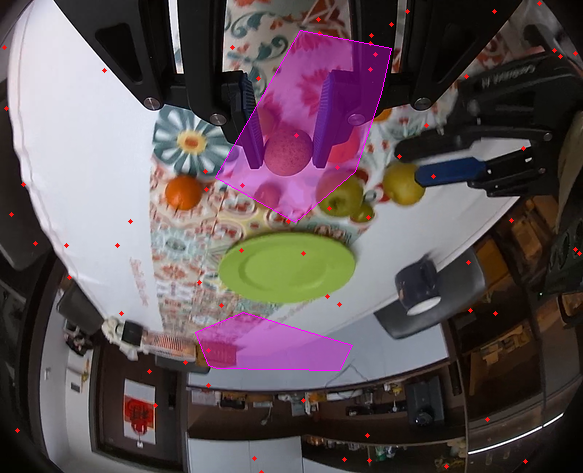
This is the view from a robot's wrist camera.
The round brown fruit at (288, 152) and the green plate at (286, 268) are 28.0 cm apart.
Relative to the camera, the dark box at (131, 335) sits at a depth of 63.3 cm.
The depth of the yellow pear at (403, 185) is 19.9 cm.
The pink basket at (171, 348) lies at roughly 73.0 cm from the camera.
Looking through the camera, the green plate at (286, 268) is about 36.4 cm away.
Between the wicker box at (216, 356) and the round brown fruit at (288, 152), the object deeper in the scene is the wicker box.
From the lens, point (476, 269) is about 39.1 cm away.
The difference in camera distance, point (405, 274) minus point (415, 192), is 19.7 cm.
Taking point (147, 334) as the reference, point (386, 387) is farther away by 32.3 cm.
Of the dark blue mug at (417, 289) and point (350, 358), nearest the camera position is the dark blue mug at (417, 289).
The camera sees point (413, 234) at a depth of 32.8 cm.
